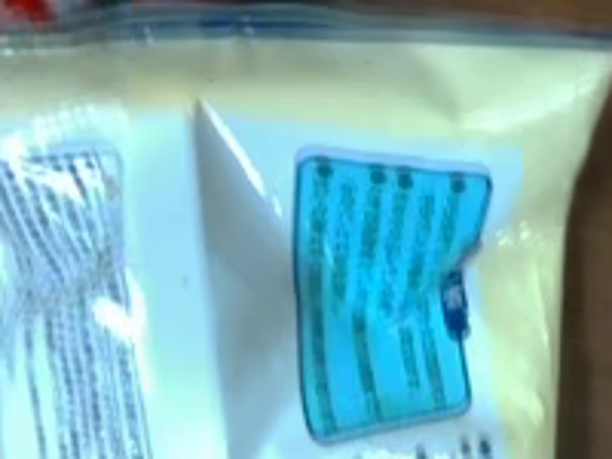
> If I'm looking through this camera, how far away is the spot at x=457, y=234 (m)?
Roughly 0.18 metres
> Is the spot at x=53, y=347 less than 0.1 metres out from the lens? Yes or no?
No
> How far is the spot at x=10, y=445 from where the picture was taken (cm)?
Roughly 20 centimetres
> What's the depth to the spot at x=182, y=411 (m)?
Roughly 0.19 metres
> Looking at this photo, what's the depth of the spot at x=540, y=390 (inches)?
Roughly 8 inches
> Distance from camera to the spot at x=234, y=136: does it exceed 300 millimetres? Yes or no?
No
